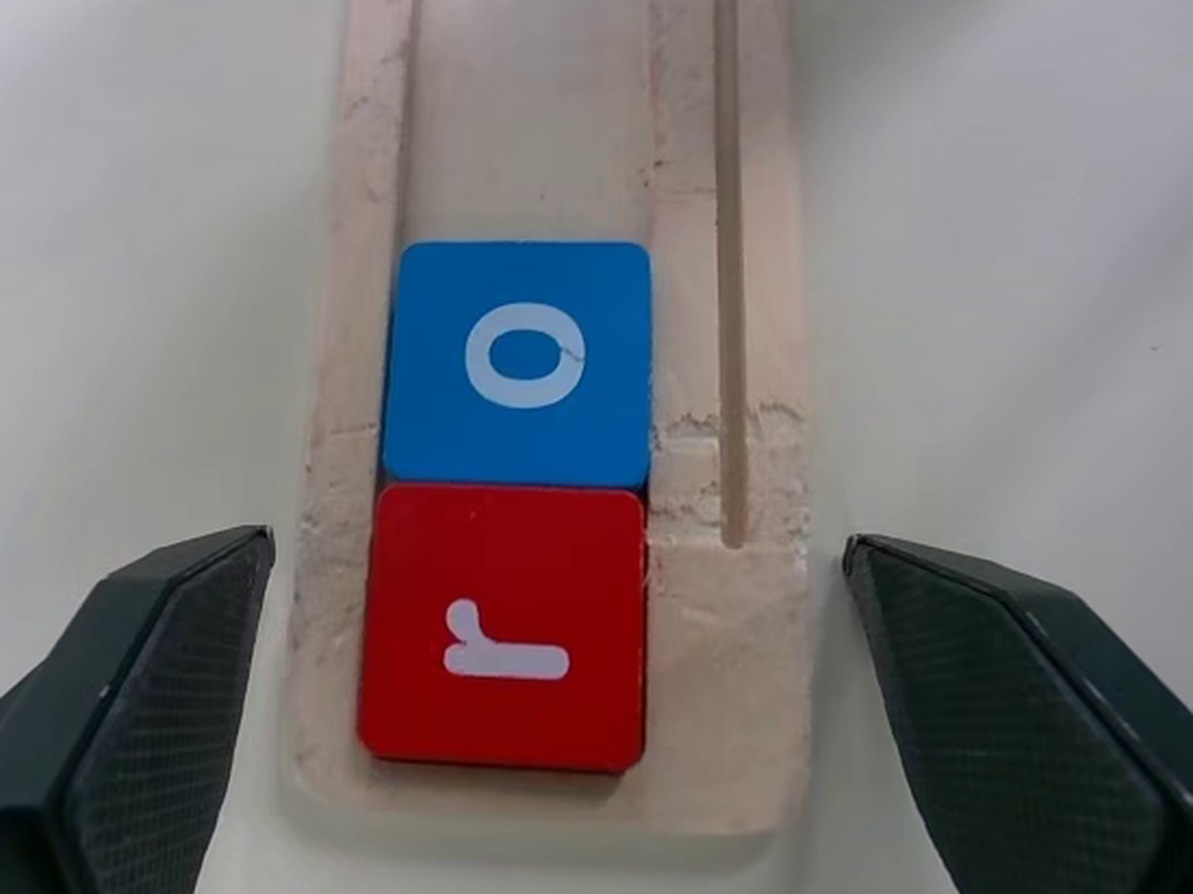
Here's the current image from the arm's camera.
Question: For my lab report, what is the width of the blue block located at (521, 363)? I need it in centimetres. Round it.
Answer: Roughly 3 cm.

